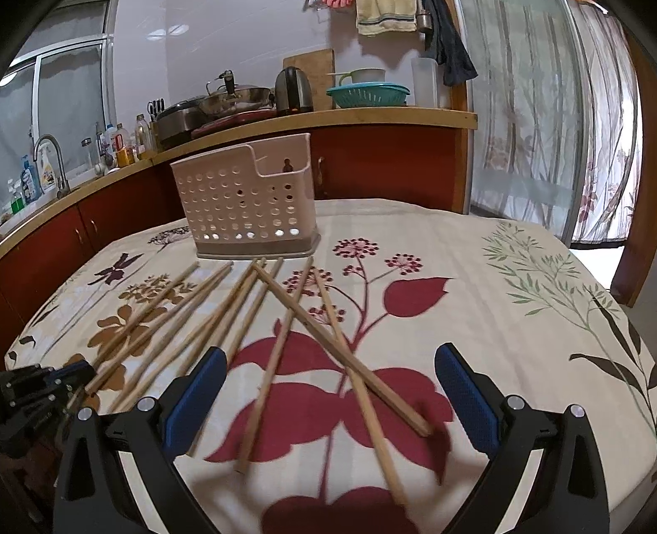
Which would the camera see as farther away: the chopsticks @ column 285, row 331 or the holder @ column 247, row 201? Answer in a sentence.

Of the chopsticks @ column 285, row 331 and the holder @ column 247, row 201, the one sitting further away is the holder.

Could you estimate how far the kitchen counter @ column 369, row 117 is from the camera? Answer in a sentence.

The estimated depth of the kitchen counter @ column 369, row 117 from the camera is 50 cm.

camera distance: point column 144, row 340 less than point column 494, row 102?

yes

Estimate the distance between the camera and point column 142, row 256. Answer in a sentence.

In this image, the depth of point column 142, row 256 is roughly 39 cm.

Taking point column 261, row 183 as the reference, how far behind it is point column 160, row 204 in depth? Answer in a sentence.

Behind point column 261, row 183, at a greater camera distance, sits point column 160, row 204, by 64 cm.

